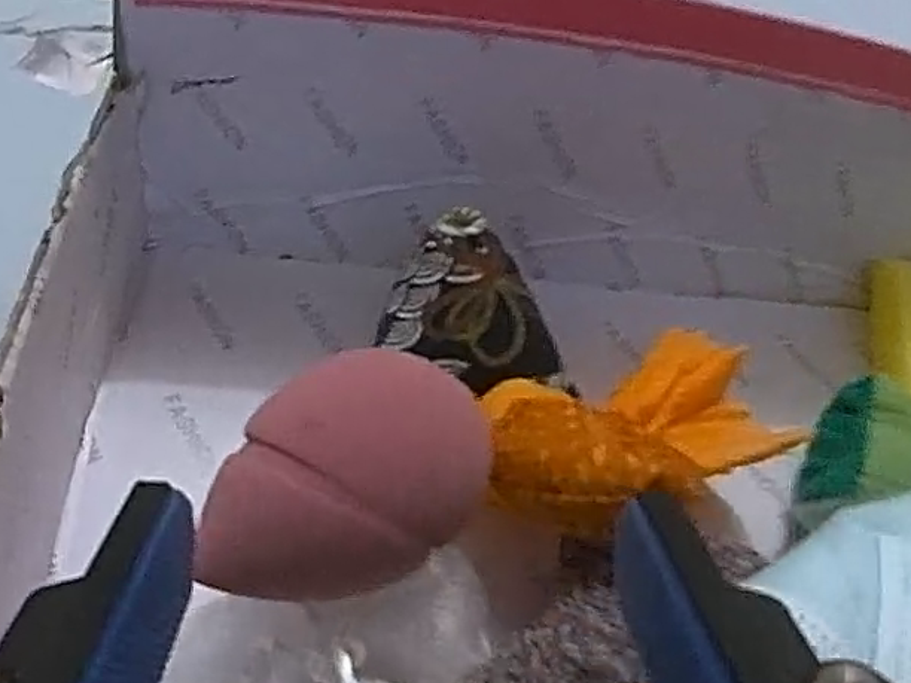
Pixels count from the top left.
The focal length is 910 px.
In 'the pink makeup sponge is ___ the camera than the dark patterned pouch at [475, 299]', which phrase, farther from or closer to, would make the sentence wrong?
Answer:
farther from
Someone behind the camera is looking at the pink makeup sponge. Which way should they turn their head to see the orange pouch at [588, 447], left or right?
Answer:
right
Would the dark patterned pouch at [475, 299] need a longer hook than the pink makeup sponge to pull it in to the camera?
Answer:
yes
Which way does the orange pouch at [588, 447] slide in the picture if it's pulled away from the pink makeup sponge, right or left?
Answer:
right
